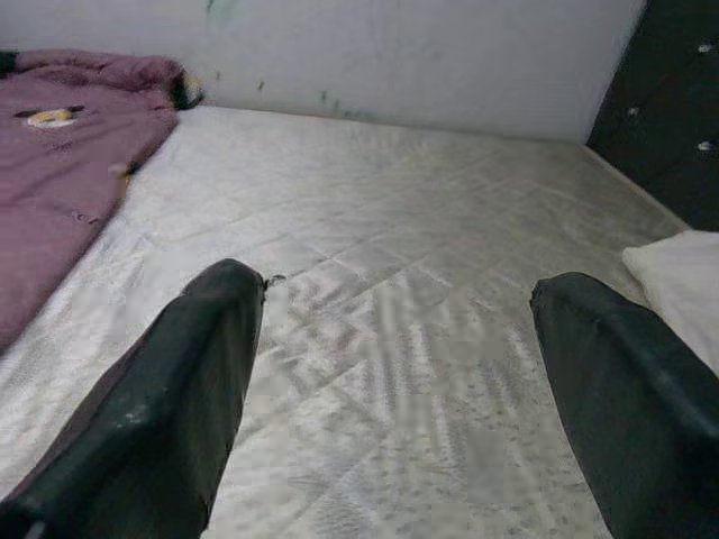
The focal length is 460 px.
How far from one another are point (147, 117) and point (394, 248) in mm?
722

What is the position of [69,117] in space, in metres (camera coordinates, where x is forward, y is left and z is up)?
(1.028, 0.662, 0.333)

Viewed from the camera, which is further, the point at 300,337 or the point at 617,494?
the point at 300,337

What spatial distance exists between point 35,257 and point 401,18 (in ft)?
3.50

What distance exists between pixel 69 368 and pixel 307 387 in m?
0.28

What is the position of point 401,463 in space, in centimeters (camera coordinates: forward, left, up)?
(48.6, -4.3, -21.2)

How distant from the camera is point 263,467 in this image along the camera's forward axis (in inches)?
18.22

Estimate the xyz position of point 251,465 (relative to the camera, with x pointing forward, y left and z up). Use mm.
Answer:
(463, 112, -205)

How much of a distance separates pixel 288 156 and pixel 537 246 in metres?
0.60

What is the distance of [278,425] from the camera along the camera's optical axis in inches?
19.90

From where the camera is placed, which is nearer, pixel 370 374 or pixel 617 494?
pixel 617 494

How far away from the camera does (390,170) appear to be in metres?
1.12

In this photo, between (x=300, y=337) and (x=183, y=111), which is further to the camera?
(x=183, y=111)

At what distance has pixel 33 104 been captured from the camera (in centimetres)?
105.6

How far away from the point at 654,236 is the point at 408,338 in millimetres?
707

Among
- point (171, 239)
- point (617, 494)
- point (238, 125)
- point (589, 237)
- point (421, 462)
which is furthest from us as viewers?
point (238, 125)

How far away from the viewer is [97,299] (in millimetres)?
627

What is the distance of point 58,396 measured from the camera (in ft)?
1.64

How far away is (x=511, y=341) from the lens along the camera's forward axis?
0.66 m

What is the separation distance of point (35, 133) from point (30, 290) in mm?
529

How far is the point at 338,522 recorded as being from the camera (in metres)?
0.43

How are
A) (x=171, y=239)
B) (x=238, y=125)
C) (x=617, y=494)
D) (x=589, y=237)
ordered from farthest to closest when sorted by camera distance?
(x=238, y=125) → (x=589, y=237) → (x=171, y=239) → (x=617, y=494)

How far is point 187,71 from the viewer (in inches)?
50.48
